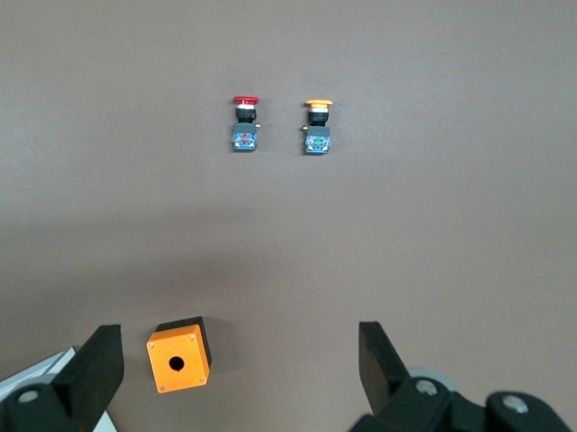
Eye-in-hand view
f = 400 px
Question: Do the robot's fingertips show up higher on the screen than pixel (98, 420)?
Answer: Yes.

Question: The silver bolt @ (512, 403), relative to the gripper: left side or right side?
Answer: Right, no doubt.

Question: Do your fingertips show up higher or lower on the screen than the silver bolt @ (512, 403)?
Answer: In the photo, the fingertips appear higher than the silver bolt @ (512, 403).

